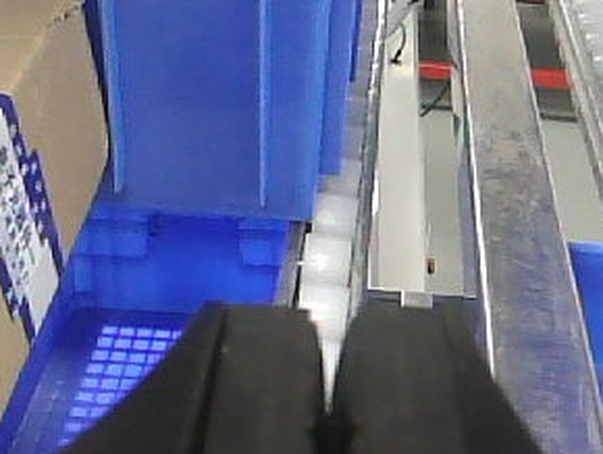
(1) Give me the range from the camera to point x=554, y=380. Use millimetres.
Solution: 371mm.
(2) Give me the depth of point x=167, y=367. Use millimetres.
Solution: 103mm.
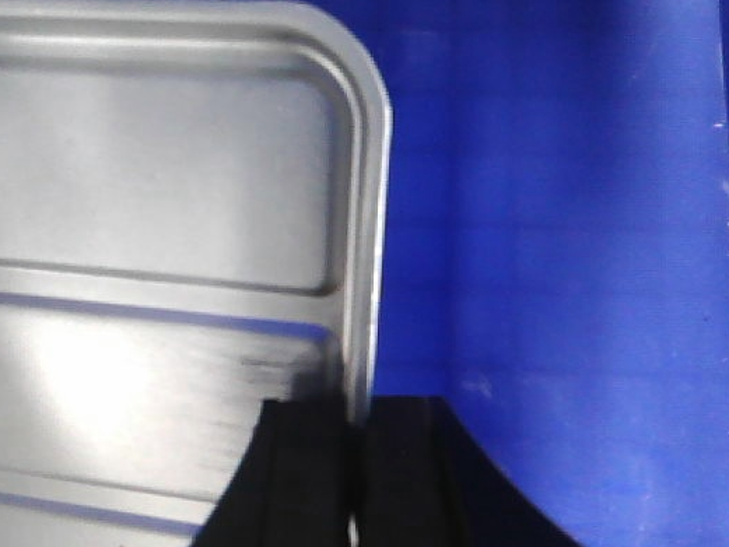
(3) Give me the range from the camera to point x=456, y=504. Use millimetres.
Solution: 88mm.
(4) Give me the depth of point x=683, y=448. Use millimetres.
Solution: 277mm.
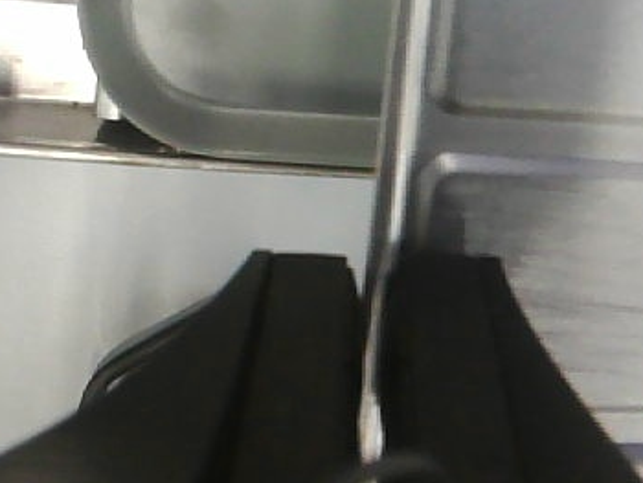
(5) Give me the range from the camera to point x=530, y=415. Use millimetres.
Solution: 85mm.
(6) Give me the depth of point x=90, y=136. Use millimetres.
Solution: 261mm.
